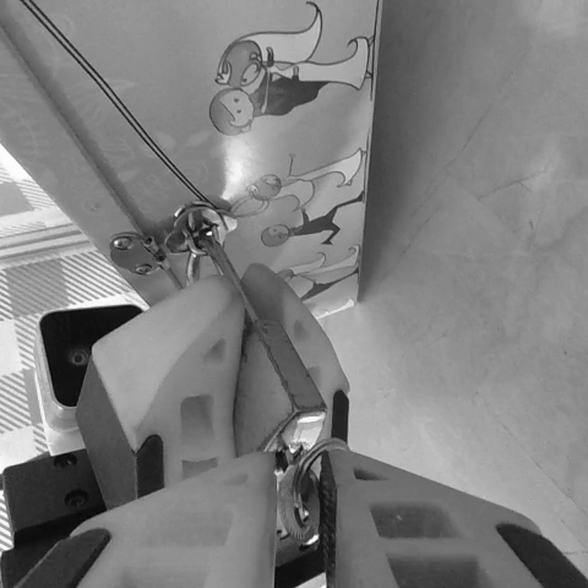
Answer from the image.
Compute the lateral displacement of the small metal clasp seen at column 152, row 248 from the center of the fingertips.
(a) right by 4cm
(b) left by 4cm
(b)
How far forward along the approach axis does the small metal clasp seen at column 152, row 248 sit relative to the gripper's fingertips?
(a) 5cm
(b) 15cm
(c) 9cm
(a)
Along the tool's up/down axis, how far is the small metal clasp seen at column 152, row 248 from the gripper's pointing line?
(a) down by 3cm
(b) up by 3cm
(b)
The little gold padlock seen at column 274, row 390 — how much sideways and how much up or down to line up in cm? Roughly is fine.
left by 1cm; up by 1cm
